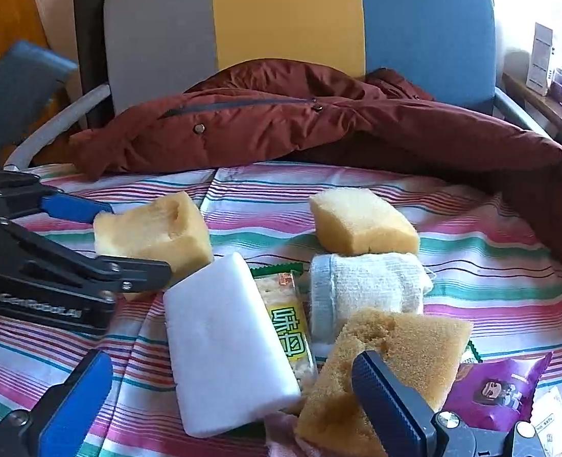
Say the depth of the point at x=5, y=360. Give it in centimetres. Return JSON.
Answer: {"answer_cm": 15.7}
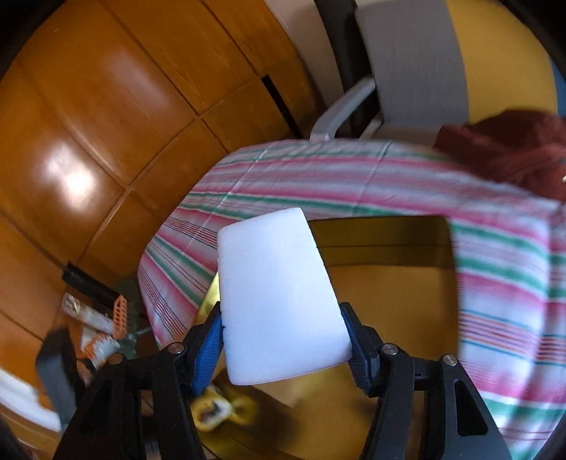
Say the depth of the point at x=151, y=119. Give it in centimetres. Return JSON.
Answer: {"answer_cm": 57.0}
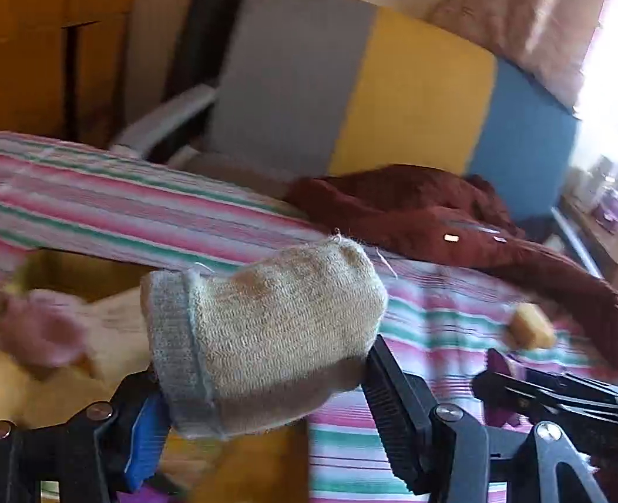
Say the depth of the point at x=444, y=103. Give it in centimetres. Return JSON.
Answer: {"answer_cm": 89.7}
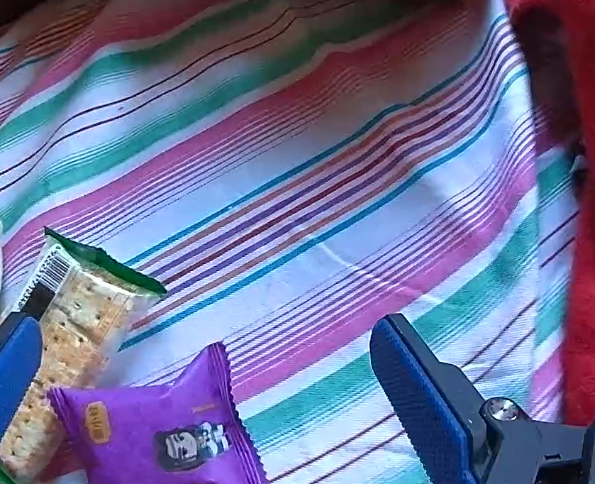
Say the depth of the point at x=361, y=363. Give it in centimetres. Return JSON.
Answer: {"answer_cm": 15.4}
